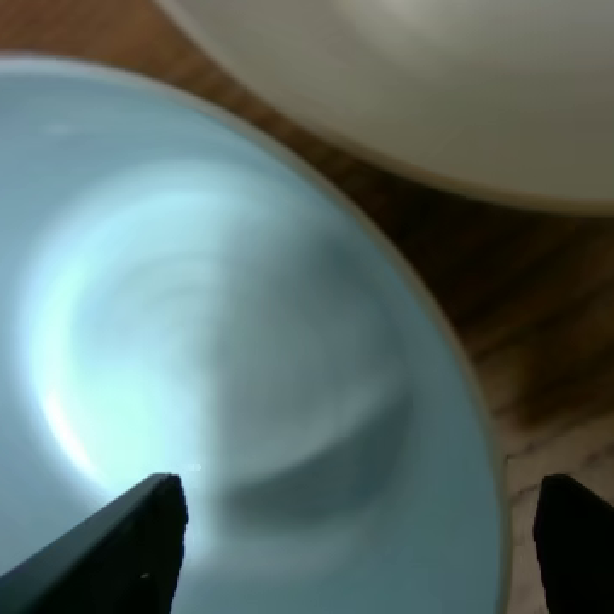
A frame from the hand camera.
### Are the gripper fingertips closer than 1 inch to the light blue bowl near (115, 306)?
nope

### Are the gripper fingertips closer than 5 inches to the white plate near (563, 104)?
yep

